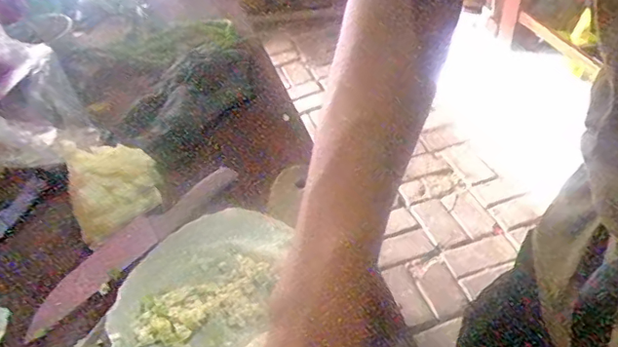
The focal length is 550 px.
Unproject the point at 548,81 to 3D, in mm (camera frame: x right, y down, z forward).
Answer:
(738, -284, 1699)

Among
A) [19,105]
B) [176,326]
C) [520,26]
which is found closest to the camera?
[176,326]

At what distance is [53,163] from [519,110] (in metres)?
1.509

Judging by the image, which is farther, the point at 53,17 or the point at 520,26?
the point at 520,26

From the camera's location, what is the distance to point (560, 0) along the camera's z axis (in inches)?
61.89

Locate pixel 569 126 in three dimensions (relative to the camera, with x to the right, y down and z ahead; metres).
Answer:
(0.814, -0.148, 1.720)

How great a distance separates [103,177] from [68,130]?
129mm

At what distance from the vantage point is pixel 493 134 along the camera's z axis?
173.2 centimetres

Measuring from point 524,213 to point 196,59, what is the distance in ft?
4.263

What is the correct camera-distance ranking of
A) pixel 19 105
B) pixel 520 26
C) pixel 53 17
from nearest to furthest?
pixel 19 105 → pixel 53 17 → pixel 520 26

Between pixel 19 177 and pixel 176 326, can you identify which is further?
pixel 19 177

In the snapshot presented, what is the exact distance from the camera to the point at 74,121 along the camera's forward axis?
612 mm

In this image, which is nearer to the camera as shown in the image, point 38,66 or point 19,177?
point 19,177

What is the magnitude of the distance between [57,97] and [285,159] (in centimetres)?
28.5

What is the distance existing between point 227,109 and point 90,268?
0.781 ft

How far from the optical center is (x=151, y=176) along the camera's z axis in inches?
20.29

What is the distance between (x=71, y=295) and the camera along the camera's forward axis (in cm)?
44.6

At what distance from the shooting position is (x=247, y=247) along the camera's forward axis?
447mm

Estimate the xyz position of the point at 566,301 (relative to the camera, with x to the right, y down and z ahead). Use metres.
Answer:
(0.192, 0.096, 0.409)

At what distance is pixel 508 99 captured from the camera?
171.9 centimetres

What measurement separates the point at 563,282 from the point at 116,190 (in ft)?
1.254

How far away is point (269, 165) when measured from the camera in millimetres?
559

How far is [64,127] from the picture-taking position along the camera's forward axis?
0.588 m
